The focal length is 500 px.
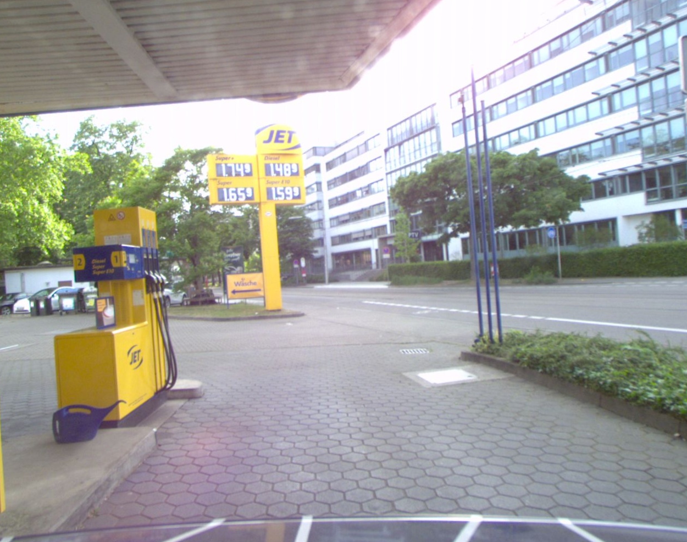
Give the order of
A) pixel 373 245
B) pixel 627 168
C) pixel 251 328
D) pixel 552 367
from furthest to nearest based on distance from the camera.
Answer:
1. pixel 373 245
2. pixel 627 168
3. pixel 251 328
4. pixel 552 367

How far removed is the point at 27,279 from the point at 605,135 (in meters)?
44.0

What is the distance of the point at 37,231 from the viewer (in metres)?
33.9

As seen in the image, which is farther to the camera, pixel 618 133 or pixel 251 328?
pixel 618 133

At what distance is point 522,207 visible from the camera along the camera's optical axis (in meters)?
32.2

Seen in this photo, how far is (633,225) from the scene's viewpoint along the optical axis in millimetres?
38797

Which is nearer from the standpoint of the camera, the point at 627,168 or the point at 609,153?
the point at 627,168

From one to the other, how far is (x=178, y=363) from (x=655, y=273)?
2731cm

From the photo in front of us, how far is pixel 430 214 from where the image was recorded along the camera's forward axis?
3707cm

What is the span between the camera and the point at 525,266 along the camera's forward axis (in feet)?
120

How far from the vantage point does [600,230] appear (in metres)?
45.9

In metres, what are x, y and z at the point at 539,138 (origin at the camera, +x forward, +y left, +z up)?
(44.57, -16.85, 11.49)

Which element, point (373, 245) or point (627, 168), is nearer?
point (627, 168)

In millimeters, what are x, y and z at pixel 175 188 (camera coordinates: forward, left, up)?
(26014, 9006, 4426)

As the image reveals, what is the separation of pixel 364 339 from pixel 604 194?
125 ft

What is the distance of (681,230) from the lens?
3276 centimetres

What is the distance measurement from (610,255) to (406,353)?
24894 millimetres

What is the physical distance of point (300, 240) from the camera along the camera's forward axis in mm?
62838

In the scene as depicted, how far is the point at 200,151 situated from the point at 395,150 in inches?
1626

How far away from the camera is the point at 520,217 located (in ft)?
99.2

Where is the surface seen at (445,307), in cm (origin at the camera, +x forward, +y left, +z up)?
(2079, -409, -151)

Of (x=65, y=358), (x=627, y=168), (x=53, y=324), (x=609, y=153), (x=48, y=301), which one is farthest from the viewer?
(x=609, y=153)

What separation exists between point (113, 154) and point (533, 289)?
50735 millimetres
